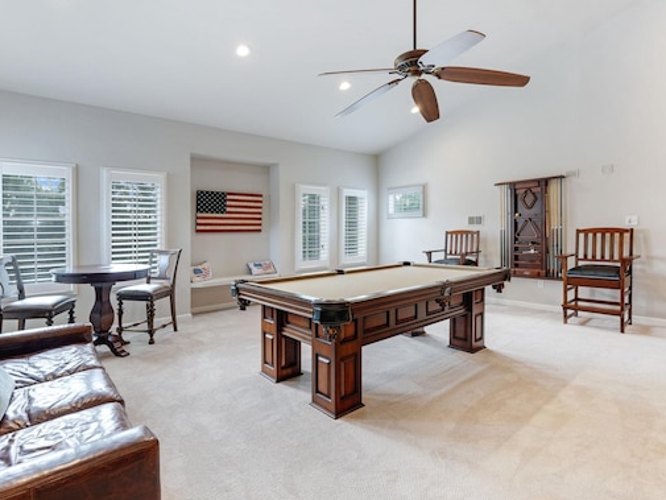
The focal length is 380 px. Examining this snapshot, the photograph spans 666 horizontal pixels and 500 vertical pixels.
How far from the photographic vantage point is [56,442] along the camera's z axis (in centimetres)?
148

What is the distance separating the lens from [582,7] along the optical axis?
178 inches

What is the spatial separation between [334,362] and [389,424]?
52cm

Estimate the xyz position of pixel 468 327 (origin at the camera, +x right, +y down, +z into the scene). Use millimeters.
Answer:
(1354, 775, 3845)

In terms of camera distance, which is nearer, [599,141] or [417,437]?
[417,437]

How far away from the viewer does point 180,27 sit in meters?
3.49

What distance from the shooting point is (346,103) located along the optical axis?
5507 millimetres

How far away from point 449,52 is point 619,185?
4.08m

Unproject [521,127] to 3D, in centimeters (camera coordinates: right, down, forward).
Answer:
(292, -191, 587)

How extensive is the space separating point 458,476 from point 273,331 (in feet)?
5.60

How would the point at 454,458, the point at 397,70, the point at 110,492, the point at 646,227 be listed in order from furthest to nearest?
the point at 646,227
the point at 397,70
the point at 454,458
the point at 110,492

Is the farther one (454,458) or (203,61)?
(203,61)

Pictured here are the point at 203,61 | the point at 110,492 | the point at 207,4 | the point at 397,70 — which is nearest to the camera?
the point at 110,492

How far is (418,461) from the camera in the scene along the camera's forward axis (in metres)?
2.11

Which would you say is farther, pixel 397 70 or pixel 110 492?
pixel 397 70

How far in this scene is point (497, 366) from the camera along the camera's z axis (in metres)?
3.49

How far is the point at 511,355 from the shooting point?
3766 mm

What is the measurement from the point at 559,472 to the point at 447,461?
553mm

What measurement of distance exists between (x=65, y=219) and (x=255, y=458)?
3.78 metres

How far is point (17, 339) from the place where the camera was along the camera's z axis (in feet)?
7.90

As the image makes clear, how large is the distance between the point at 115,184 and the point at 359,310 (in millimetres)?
3817

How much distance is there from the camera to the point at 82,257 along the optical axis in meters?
4.44

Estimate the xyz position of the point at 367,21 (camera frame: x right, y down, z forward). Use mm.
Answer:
(358, -2416, 3921)
